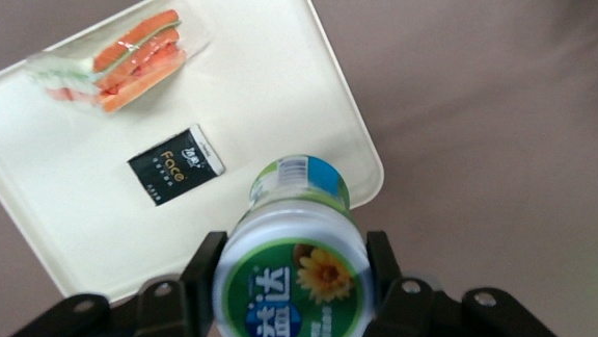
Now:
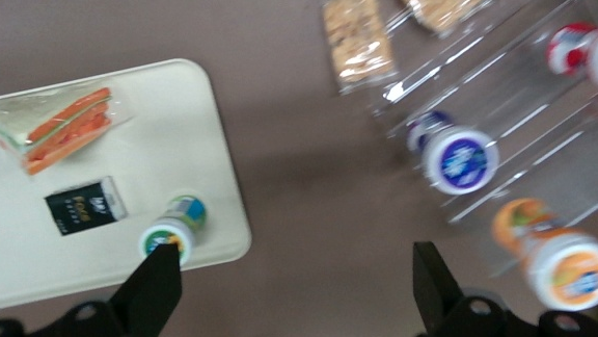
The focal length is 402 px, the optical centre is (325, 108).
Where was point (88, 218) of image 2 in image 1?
[182, 177]
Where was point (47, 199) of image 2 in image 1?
[130, 162]
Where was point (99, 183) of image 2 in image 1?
[187, 131]
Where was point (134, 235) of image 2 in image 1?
[238, 195]
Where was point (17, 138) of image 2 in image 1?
[82, 68]
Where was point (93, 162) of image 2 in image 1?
[175, 110]
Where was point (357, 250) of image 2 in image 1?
[522, 163]
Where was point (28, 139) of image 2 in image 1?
[95, 68]
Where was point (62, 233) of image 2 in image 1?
[156, 202]
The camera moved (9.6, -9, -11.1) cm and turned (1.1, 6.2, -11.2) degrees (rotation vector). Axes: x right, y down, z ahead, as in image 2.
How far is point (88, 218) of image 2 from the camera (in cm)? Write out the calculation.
Same point in image 1: (182, 177)
Lens distortion: small
Without the rotation = (182, 177) rotated by (-1.1, -6.2, 11.2) degrees = (118, 153)
Shift in y = 153 - 218 = -65 px
Pixels from centre = 153 - 108 = 45 px
Depth = (focal length × move down - pixels from centre × move ahead) / shift = (402 × (-9) - 45 × (-11.1)) / (-65) = (-3618 - (-499.5)) / (-65) = -3118.5 / (-65) = 48.0 cm
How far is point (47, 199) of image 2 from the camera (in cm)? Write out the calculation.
Same point in image 1: (130, 162)
Lens distortion: small
Without the rotation = (130, 162) rotated by (-1.1, -6.2, 11.2) degrees = (65, 128)
Shift in y = 128 - 199 = -71 px
Pixels from centre = 128 - 108 = 20 px
Depth = (focal length × move down - pixels from centre × move ahead) / shift = (402 × (-9) - 20 × (-11.1)) / (-71) = (-3618 - (-222)) / (-71) = -3396 / (-71) = 47.8 cm
